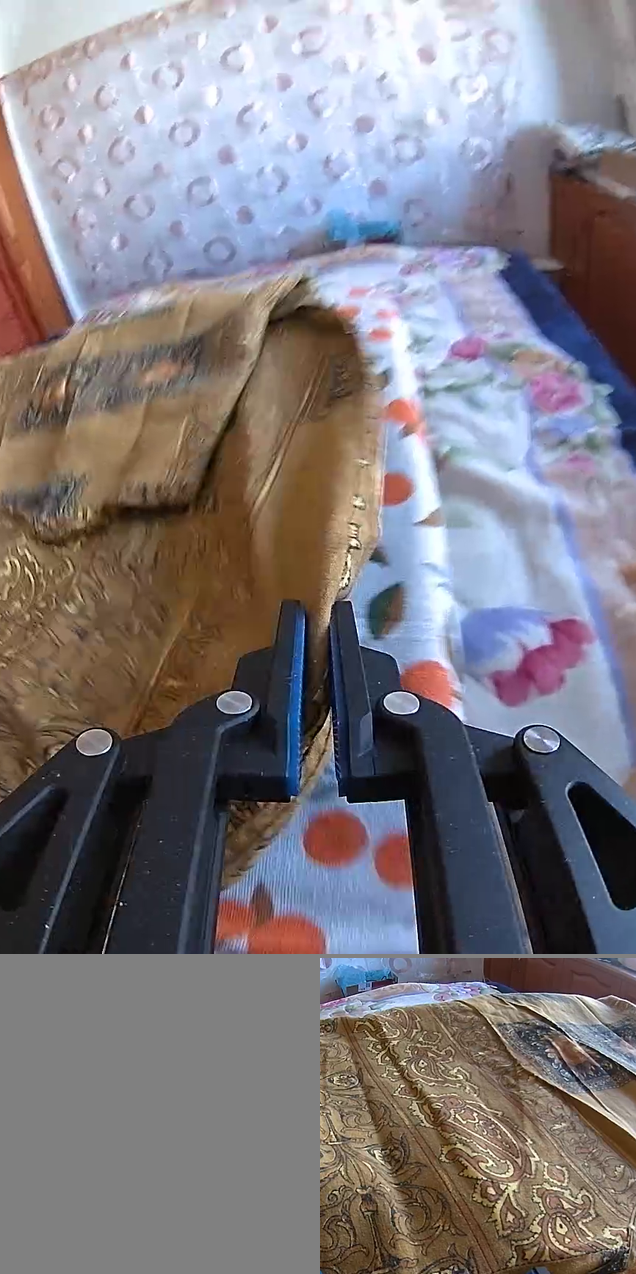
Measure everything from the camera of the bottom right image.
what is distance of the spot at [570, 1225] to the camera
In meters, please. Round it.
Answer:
0.13 m
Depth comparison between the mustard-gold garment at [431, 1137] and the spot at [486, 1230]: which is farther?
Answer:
the mustard-gold garment at [431, 1137]
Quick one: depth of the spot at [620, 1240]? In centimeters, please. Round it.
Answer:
12 cm
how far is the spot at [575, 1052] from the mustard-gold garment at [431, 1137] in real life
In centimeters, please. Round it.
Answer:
15 cm
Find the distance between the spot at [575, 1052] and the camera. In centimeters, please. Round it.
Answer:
25 cm
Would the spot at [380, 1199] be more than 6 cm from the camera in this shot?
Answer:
yes
